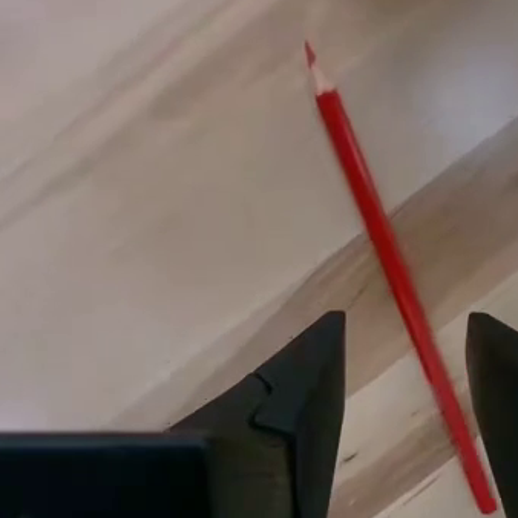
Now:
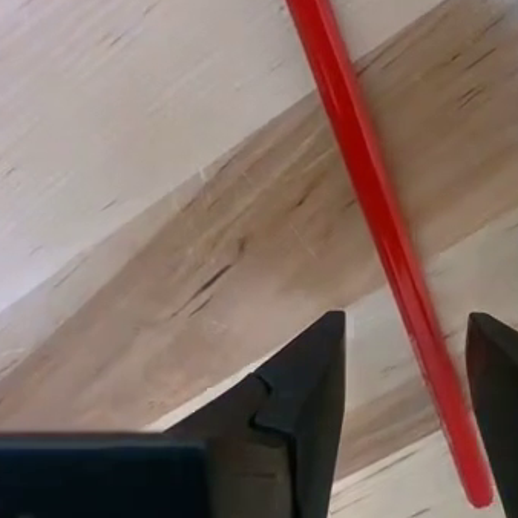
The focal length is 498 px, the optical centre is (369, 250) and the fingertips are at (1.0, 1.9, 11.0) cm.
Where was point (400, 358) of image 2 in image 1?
[423, 402]
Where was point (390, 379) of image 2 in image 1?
[417, 419]
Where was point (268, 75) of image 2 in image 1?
[336, 224]
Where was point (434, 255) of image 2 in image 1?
[438, 330]
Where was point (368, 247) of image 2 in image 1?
[397, 325]
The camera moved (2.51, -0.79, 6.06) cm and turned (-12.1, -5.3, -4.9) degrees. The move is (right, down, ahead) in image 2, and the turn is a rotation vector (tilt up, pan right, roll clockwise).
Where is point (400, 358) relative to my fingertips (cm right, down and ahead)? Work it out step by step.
In image 1: (423, 402)
Lens distortion: small
Without the rotation = (423, 402) rotated by (12.1, 5.3, 4.9) degrees = (459, 300)
Shift in x = 459 - 400 = 59 px
Pixels from centre = 459 - 369 = 90 px
Depth = (focal length · move right - pixels from centre · move ahead) / shift = (498 · 2.51 - 90 · 6.06) / 59 = (1249.98 - 545.4) / 59 = 704.58 / 59 = 11.9 cm
Right of the camera = (x - centre x) · depth / focal length = (400 - 369) · 11.9 / 498 = 0.7 cm
Down from the camera = (y - centre y) · depth / focal length = (358 - 250) · 11.9 / 498 = 2.6 cm
From the fingertips = (right, down, depth) - fingertips = (0.7, 2.6, 11.9) - (1.0, 1.9, 11.0) = (-0.3, 0.7, 0.9) cm
Between the fingers? maybe
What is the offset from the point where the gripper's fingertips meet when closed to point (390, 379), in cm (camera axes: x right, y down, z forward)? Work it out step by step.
In image 1: (417, 419)
Lens distortion: small
Without the rotation = (417, 419) rotated by (12.1, 5.3, 4.9) degrees = (451, 315)
Shift in y = 315 - 379 = -64 px
Pixels from centre = 315 - 250 = 65 px
Depth = (focal length · move down - pixels from centre · move ahead) / shift = (498 · (-0.79) - 65 · 6.06) / (-64) = (-393.42 - 393.9) / (-64) = -787.32 / (-64) = 12.3 cm
Right of the camera = (x - centre x) · depth / focal length = (390 - 369) · 12.3 / 498 = 0.5 cm
Down from the camera = (y - centre y) · depth / focal length = (379 - 250) · 12.3 / 498 = 3.2 cm
From the fingertips = (right, down, depth) - fingertips = (0.5, 3.2, 12.3) - (1.0, 1.9, 11.0) = (-0.5, 1.3, 1.3) cm
Between the fingers? maybe
